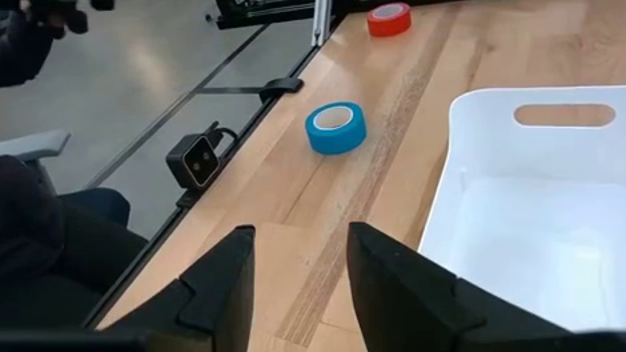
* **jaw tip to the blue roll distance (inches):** 13.6
